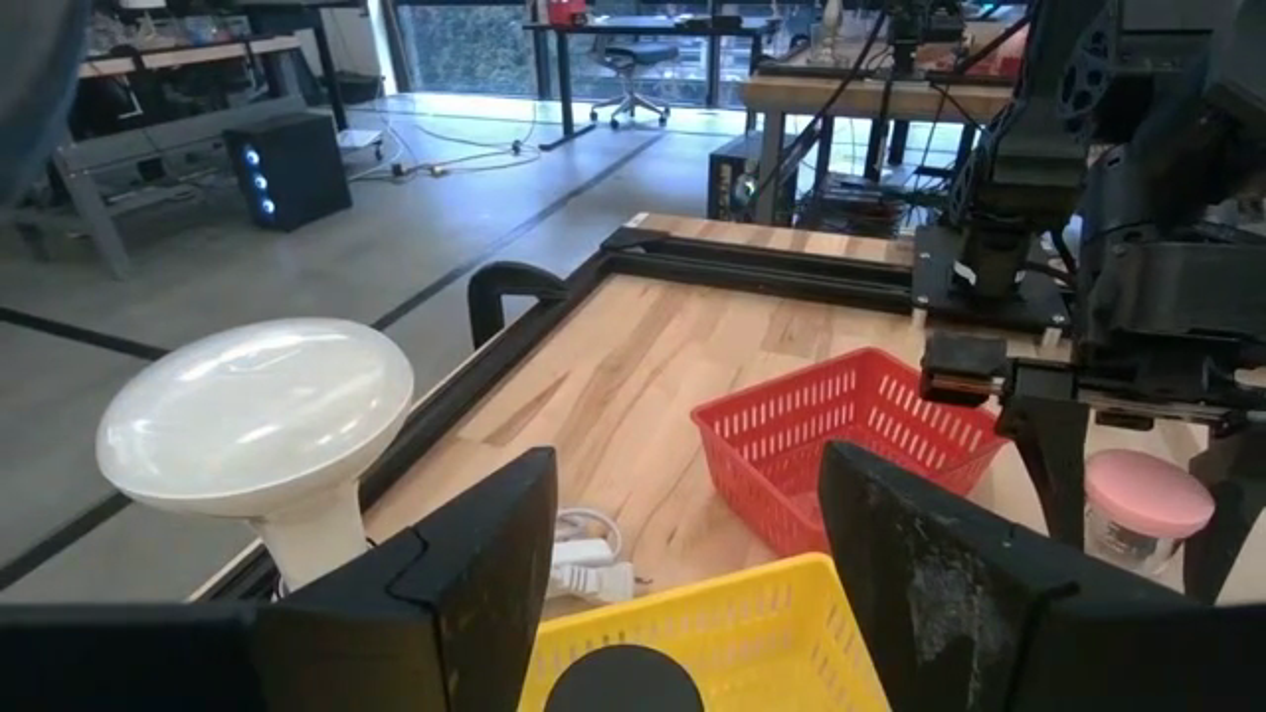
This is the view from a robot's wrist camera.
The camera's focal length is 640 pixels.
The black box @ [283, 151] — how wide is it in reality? 19.6 in.
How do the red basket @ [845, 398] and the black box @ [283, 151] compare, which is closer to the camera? The red basket.
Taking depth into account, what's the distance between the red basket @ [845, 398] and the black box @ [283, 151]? 137.7 in.
